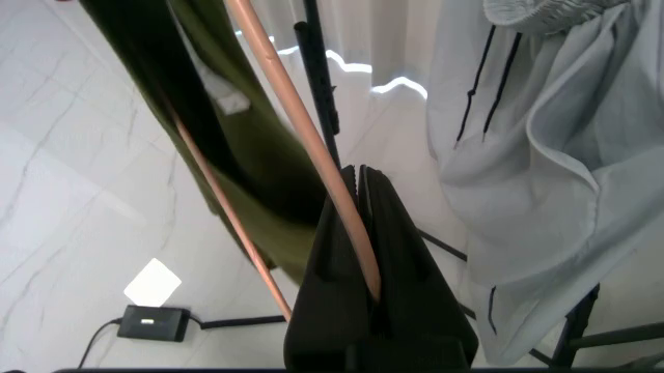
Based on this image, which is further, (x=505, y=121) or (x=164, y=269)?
(x=164, y=269)

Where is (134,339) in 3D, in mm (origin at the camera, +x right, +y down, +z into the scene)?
(-625, 490, 1057)

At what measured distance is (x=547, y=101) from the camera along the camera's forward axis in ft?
0.818

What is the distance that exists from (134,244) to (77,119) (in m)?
0.827

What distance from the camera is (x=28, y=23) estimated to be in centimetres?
213.6

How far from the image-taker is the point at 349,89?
58.41 inches

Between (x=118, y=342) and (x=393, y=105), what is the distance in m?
1.309

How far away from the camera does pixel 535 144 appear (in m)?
0.261

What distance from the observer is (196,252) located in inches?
46.96

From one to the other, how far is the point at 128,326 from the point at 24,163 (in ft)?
3.384

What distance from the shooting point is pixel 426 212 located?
114.8 centimetres

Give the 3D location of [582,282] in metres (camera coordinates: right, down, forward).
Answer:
(0.252, 0.096, 0.330)

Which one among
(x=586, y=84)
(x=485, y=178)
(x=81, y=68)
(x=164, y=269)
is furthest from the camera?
(x=81, y=68)

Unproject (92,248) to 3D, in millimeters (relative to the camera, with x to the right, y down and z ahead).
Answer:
(-887, 233, 1239)

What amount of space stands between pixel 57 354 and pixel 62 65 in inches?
62.68

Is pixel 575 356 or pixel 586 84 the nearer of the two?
pixel 586 84

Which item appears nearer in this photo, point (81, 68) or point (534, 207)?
point (534, 207)

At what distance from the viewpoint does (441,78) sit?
54.0 cm

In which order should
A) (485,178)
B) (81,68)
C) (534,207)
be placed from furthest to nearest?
(81,68) > (485,178) > (534,207)

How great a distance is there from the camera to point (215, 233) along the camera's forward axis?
1.226 metres

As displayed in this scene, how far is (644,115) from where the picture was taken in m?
0.211

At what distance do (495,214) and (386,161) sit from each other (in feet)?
2.867

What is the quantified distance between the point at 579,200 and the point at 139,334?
3.917 ft
